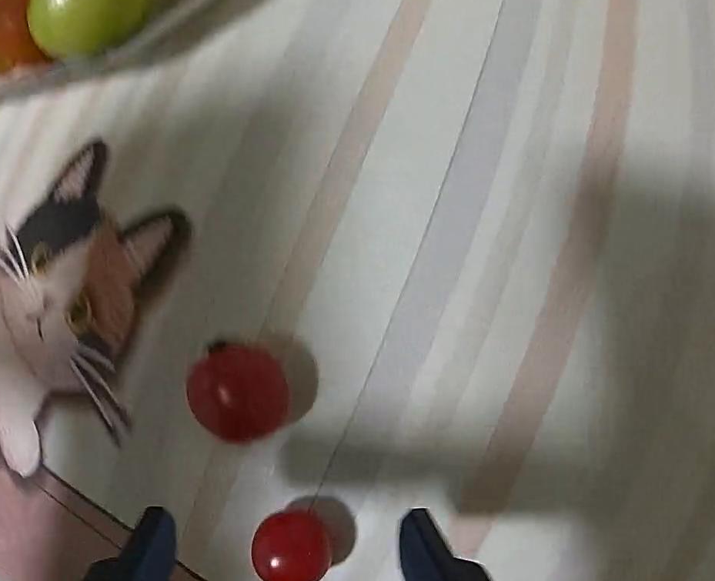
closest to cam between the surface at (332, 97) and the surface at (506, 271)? the surface at (506, 271)
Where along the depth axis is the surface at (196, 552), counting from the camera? 5.9 inches
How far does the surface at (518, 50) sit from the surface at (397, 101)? 2.2 inches
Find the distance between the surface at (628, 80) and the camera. 6.2 inches
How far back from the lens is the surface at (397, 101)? 6.7 inches
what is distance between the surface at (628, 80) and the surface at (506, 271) 4.0 inches
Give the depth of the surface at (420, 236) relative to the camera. 6.2 inches
